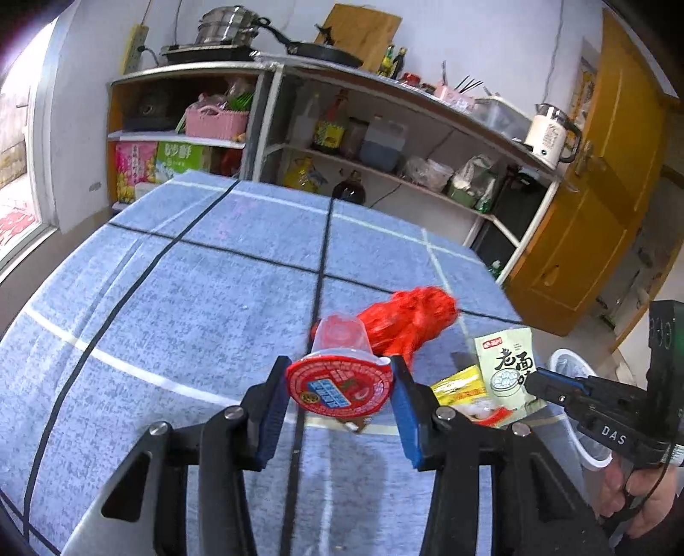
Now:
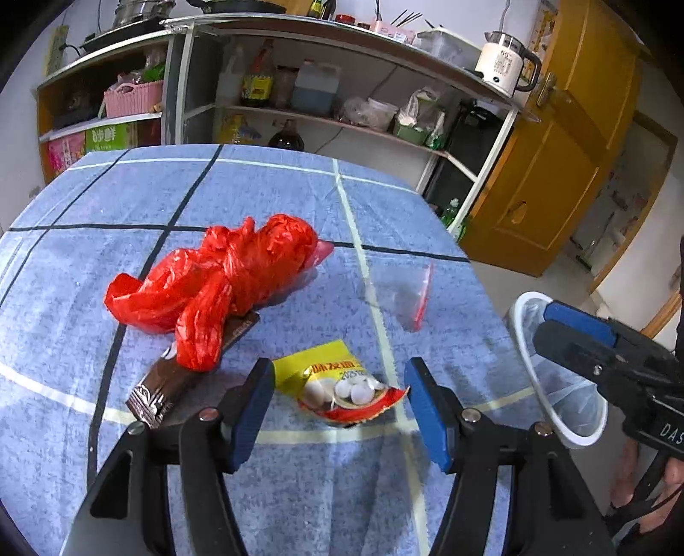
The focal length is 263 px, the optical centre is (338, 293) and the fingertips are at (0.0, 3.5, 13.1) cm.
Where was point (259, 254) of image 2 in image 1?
[429, 315]
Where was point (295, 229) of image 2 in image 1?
[448, 300]
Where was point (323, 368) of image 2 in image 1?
[459, 395]
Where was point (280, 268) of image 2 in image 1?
[438, 325]
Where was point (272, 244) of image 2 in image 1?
[439, 310]
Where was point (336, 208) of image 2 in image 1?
[436, 276]
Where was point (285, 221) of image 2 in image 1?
[440, 293]
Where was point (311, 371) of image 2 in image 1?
[453, 396]
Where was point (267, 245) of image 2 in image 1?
[434, 309]
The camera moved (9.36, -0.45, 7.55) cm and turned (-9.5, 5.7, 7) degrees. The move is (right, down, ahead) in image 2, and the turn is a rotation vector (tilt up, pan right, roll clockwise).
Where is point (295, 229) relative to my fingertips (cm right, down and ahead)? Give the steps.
In image 1: (448, 300)
Lens distortion: too large to triangulate
Depth by eye ~ 14.0 cm
Right of the camera = (x - centre x) * depth / focal length = (295 - 338) * 14.0 / 263 = -2.3 cm
Down from the camera = (y - centre y) * depth / focal length = (229 - 293) * 14.0 / 263 = -3.4 cm
Offset = (right, down, depth) - fingertips = (-2.3, -3.4, 14.0) - (0.0, 3.5, 13.1) = (-2.3, -6.9, 0.9) cm
If I closed now, would that point be between the fingertips? no
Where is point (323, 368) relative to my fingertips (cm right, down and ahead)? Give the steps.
In image 1: (459, 395)
Lens distortion: too large to triangulate
Depth by eye ~ 11.7 cm
Right of the camera = (x - centre x) * depth / focal length = (323 - 338) * 11.7 / 263 = -0.7 cm
Down from the camera = (y - centre y) * depth / focal length = (368 - 293) * 11.7 / 263 = 3.3 cm
Offset = (right, down, depth) - fingertips = (-0.7, 3.3, 11.7) - (0.0, 3.5, 13.1) = (-0.7, -0.2, -1.4) cm
If I closed now, would that point be between the fingertips? yes
